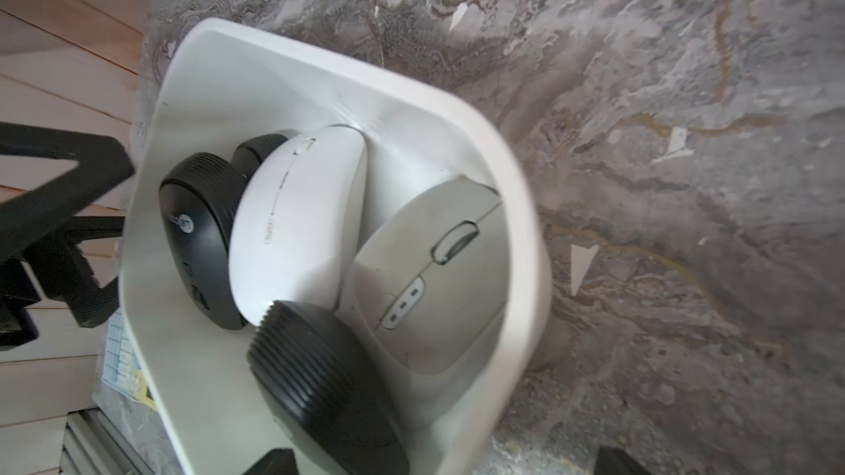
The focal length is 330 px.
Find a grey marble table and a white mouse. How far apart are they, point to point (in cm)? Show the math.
Grey marble table: pixel (709, 192), depth ~ 10.9 cm
White mouse: pixel (297, 216), depth ~ 13.7 cm
Gap across the image ~ 14.9 cm
Depth gap = 13.7 - 10.9 = 2.8 cm
Distance = sqrt(gap across the image**2 + depth gap**2) = sqrt(14.9**2 + 2.8**2) = 15.2 cm
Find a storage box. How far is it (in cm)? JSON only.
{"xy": [164, 155], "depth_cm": 19.1}
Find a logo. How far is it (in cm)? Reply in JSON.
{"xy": [187, 224], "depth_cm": 16.4}
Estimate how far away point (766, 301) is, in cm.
10.0
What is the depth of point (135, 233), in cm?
19.3
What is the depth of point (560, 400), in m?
0.129
